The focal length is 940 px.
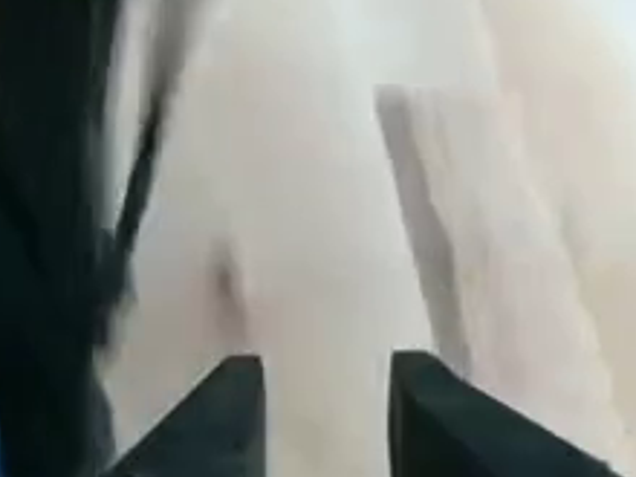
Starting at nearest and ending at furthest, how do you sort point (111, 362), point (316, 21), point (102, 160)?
point (102, 160), point (111, 362), point (316, 21)

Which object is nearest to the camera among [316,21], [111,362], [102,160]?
[102,160]

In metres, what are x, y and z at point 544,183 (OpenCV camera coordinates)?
(0.063, -0.015, 0.267)

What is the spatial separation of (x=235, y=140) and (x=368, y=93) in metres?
0.04

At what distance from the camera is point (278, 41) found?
0.881ft

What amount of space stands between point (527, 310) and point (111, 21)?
0.461 feet

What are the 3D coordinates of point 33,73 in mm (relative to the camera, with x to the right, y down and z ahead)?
(-45, -26, 143)

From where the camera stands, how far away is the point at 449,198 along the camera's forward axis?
0.26 meters

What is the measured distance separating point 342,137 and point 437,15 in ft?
0.19

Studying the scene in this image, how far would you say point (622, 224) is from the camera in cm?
26.7

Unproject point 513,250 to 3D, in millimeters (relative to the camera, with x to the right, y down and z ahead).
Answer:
(51, 3, 254)

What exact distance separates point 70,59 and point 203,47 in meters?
0.12

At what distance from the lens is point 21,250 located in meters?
0.16

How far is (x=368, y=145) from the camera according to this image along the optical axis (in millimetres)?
258

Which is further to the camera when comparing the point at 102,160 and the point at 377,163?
the point at 377,163

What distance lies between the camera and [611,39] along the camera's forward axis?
301 millimetres

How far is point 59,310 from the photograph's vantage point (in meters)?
0.17

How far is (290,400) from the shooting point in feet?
0.71

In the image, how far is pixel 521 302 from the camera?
246mm

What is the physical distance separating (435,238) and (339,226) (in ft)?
0.08

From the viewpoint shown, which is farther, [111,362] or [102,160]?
[111,362]

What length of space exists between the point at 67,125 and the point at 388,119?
13.2 cm
